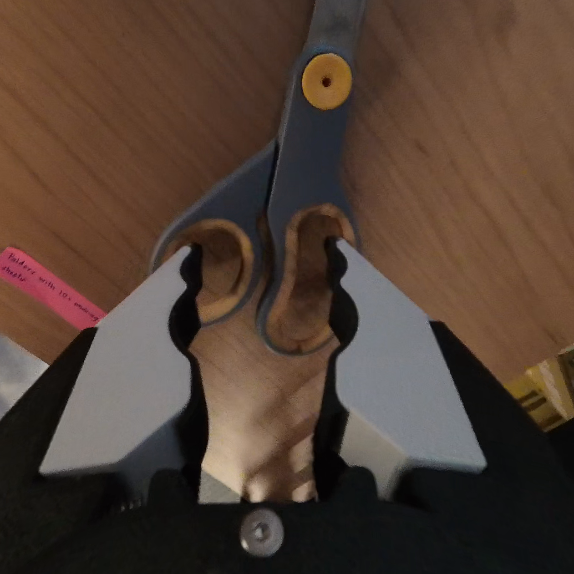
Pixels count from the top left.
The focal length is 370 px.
**Please estimate how far the surface at (332, 58) lies from the surface at (420, 230).
1. 8 centimeters
2. 12 centimeters**
1

**distance from camera to the surface at (200, 99)?
1. 9 centimeters
2. 26 centimeters
3. 13 centimeters
4. 19 centimeters**
3

**In this picture, how far from the camera is the surface at (99, 424)?
1. 4 centimeters
2. 2 centimeters
3. 1 centimeter
4. 7 centimeters**
4

**how much deeper in the frame is the surface at (92, 255) than the surface at (163, 401)
1. 4 centimeters
2. 8 centimeters**
2

